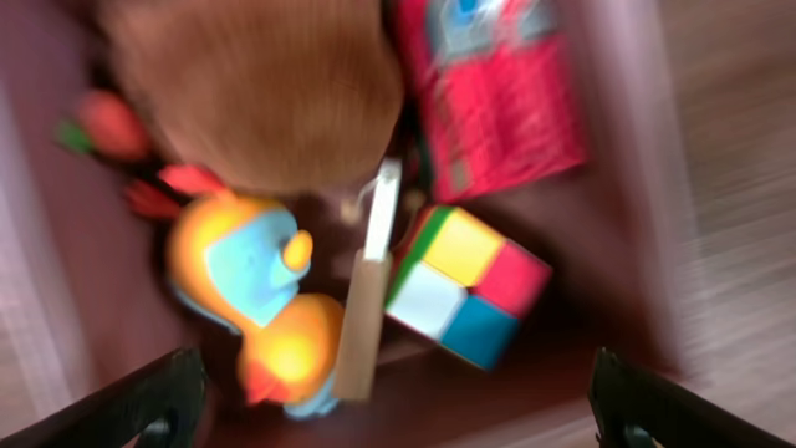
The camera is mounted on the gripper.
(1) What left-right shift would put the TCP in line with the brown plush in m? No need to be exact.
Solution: From here, 0.04 meters to the left.
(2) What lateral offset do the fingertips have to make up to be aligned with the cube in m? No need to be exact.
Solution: Roughly 0.03 meters to the right for the cube.
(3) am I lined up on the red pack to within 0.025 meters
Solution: no
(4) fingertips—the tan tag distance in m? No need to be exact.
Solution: Approximately 0.06 meters.
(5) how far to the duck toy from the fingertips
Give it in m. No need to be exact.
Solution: 0.08 meters.
